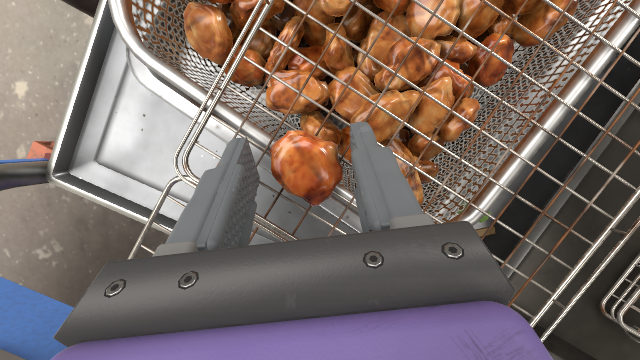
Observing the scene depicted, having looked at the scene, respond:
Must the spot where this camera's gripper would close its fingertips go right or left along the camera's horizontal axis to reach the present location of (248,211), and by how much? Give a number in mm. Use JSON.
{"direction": "left", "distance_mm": 24}

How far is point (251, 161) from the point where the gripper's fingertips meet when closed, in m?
0.028

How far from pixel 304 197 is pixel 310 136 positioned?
3.5 cm

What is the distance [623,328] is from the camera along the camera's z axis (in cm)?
26.2

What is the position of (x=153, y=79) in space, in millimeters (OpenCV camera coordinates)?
(-136, -82, 220)

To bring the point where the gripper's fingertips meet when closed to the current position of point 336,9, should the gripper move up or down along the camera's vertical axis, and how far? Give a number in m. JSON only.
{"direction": "up", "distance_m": 0.101}

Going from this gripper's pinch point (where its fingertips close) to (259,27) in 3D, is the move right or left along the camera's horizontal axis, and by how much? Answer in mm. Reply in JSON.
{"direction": "left", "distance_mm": 24}

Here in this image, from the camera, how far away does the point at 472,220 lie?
16.7cm

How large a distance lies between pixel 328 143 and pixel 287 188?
34 millimetres

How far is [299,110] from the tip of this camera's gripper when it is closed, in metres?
0.072

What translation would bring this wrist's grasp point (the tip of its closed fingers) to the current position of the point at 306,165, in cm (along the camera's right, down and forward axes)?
(0.3, 0.8, -0.3)

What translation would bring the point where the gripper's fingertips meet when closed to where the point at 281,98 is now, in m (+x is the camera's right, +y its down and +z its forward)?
(-0.020, -0.048, 0.057)

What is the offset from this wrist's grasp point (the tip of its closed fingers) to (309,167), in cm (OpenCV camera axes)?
(0.4, 0.9, -0.3)

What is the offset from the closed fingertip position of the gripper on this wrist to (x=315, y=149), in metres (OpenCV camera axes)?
(0.008, -0.001, -0.007)

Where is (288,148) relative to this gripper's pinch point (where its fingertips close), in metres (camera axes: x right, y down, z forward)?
(-0.007, -0.001, -0.005)

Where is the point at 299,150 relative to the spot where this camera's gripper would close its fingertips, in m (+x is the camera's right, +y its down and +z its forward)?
(-0.001, 0.000, -0.005)

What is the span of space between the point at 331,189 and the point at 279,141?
3.9 cm

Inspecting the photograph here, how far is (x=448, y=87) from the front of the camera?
0.189 m

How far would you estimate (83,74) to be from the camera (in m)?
0.238

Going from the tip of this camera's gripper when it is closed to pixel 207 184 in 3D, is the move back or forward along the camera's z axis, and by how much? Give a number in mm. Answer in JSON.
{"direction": "back", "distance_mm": 41}
